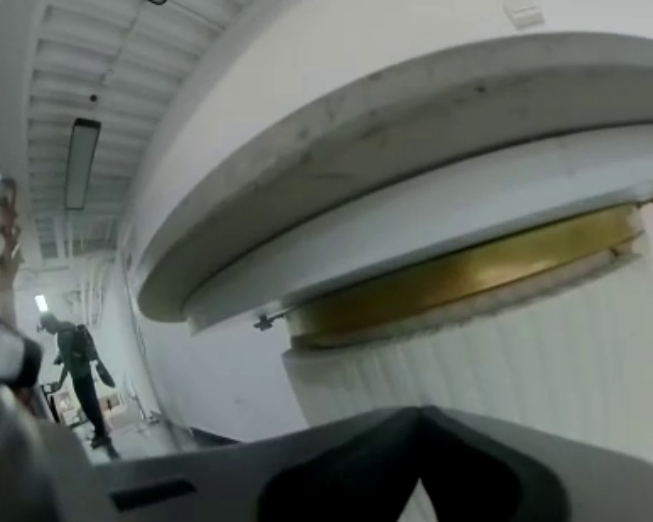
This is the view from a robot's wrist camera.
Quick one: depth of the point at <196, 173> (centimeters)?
151 cm.

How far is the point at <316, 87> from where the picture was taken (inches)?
35 in.

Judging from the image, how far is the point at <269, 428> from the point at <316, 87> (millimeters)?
1544 mm.

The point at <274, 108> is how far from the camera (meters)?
1.04 m.

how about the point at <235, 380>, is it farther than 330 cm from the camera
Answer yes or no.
No.

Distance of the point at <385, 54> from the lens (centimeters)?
70 cm.

